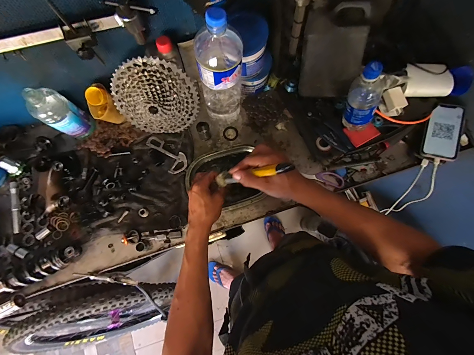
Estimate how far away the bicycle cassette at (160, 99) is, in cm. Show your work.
Opposite edges: (110, 93), (198, 93)
Physical size parallel to the image plane ≈ 20.6 cm
Size in the image = 198 - 110 = 88 px
Focal length ≈ 230 px
Distance = focal length × physical size / size in the image = 230 × 20.6 / 88 = 53.8 cm
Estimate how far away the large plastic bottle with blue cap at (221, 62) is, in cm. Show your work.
Opposite edges: (218, 7), (218, 119)
Physical size parallel to the image plane ≈ 23.9 cm
Size in the image = 119 - 7 = 112 px
Distance = focal length × physical size / size in the image = 230 × 23.9 / 112 = 49.1 cm
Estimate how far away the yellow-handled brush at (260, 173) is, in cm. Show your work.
Opposite edges: (216, 181), (293, 164)
Physical size parallel to the image plane ≈ 14.9 cm
Size in the image = √((293 - 216)² + (181 - 164)²) = 79 px
Distance = focal length × physical size / size in the image = 230 × 14.9 / 79 = 43.4 cm
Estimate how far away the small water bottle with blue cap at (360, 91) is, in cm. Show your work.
Opposite edges: (374, 60), (354, 130)
Physical size parallel to the image plane ≈ 15.5 cm
Size in the image = √((374 - 354)² + (130 - 60)²) = 73 px
Distance = focal length × physical size / size in the image = 230 × 15.5 / 73 = 48.8 cm
